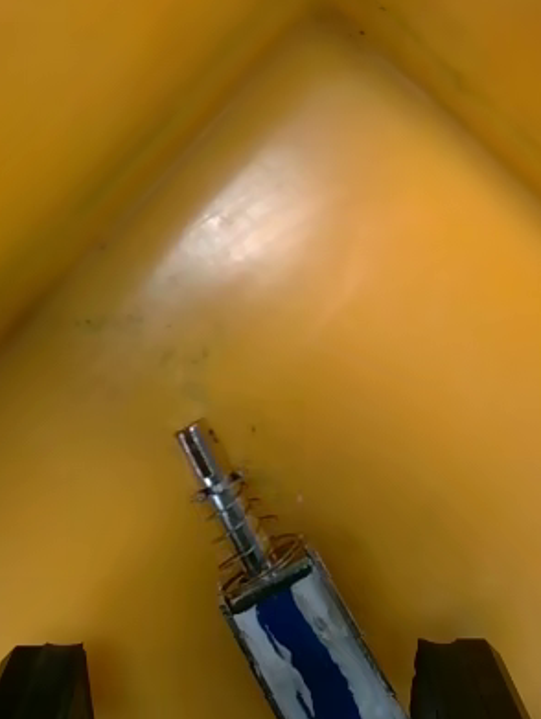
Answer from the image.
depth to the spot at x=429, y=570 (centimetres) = 12
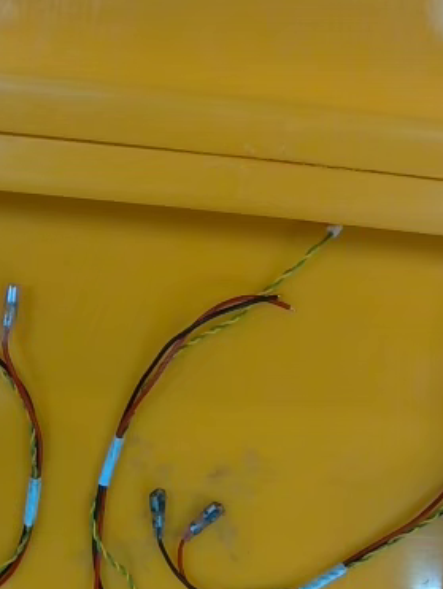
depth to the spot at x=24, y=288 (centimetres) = 25
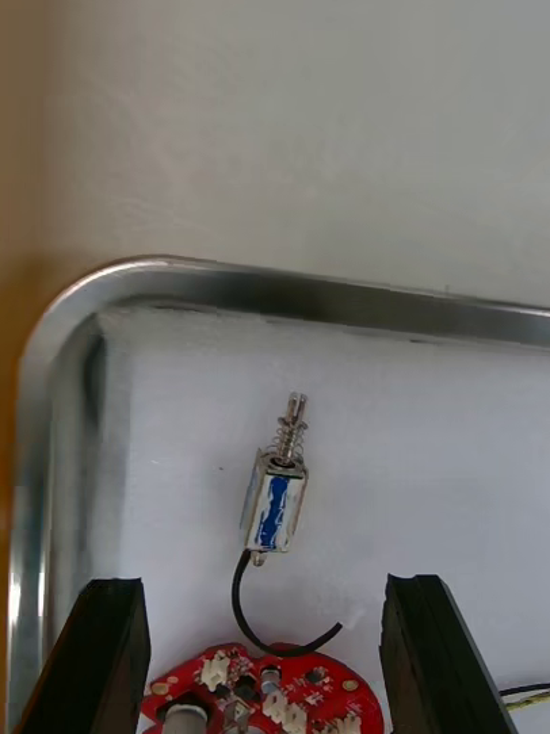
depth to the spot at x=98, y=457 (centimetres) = 17
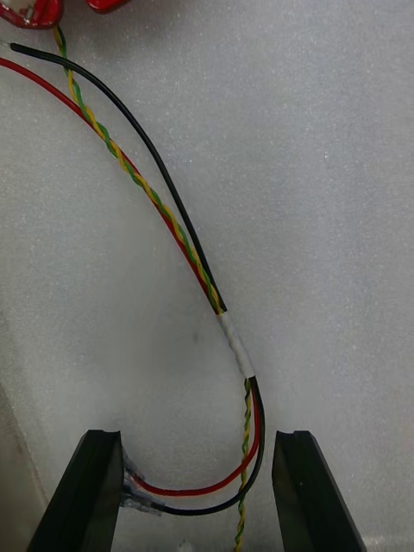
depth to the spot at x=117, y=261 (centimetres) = 11
